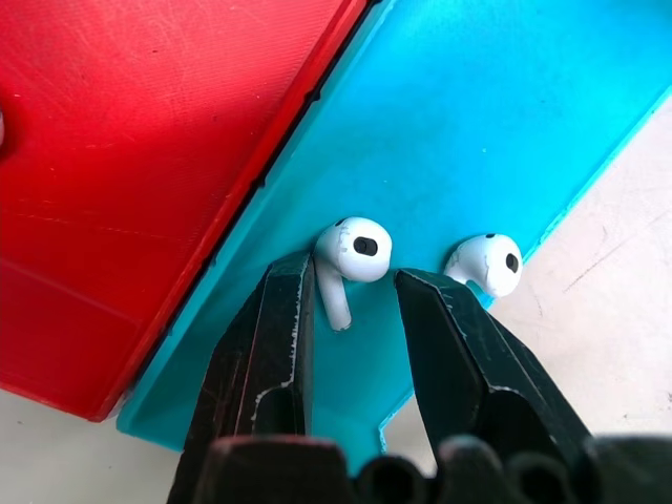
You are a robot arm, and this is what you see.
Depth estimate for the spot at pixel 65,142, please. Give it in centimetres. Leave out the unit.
8.6

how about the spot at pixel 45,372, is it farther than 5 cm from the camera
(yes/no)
Yes

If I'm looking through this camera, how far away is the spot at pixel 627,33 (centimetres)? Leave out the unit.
10.2

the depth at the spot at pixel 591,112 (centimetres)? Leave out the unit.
10.7

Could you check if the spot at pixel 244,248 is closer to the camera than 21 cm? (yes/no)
Yes

